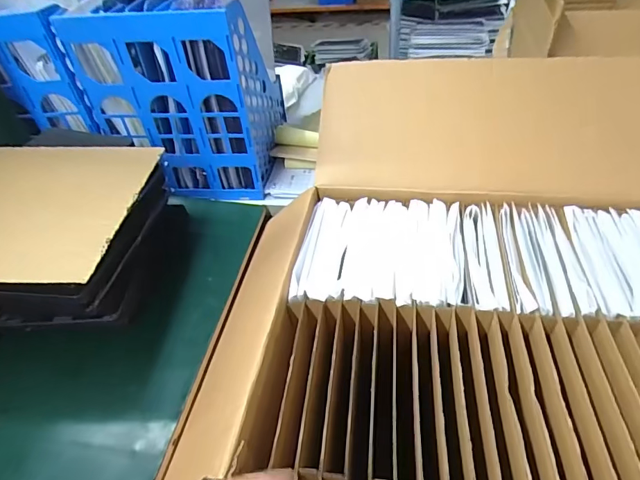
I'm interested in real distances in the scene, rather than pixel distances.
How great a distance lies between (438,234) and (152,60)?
19.37 inches

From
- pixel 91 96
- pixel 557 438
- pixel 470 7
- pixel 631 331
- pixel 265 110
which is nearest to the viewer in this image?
pixel 557 438

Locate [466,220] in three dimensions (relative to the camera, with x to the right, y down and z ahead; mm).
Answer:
(217, -28, 618)

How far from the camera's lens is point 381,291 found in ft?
1.731

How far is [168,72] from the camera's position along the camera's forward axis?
2.058 ft

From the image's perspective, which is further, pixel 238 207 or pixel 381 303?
pixel 238 207

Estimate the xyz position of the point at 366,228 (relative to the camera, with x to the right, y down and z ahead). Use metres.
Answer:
(0.069, -0.017, 0.621)

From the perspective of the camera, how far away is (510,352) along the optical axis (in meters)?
0.483

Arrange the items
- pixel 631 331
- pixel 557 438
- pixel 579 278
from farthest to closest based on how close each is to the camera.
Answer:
1. pixel 579 278
2. pixel 631 331
3. pixel 557 438

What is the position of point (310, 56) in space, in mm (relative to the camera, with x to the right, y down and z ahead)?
(-48, -999, 2286)

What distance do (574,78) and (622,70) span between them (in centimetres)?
7.0

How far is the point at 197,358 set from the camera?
0.539 meters

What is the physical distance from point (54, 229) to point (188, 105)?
25.9 centimetres

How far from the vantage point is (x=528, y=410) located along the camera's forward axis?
443 mm

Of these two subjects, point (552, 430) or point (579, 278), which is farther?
point (579, 278)

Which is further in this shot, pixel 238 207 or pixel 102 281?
pixel 238 207

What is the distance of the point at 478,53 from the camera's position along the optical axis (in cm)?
157.3

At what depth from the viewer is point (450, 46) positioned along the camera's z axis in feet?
5.330

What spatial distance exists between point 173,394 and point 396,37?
1544 mm

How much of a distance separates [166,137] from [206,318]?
0.320 m

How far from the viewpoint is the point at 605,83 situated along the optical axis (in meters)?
0.651

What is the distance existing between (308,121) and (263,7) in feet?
0.946

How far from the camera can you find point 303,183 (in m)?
0.775
